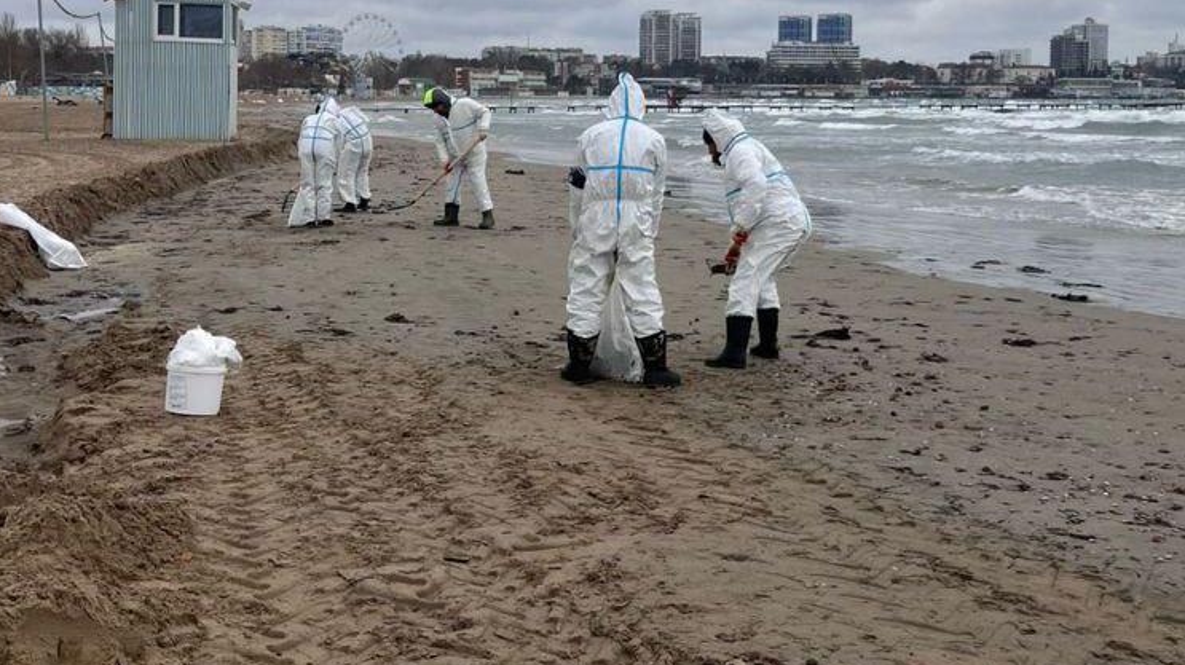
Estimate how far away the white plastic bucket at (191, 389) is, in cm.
689.1
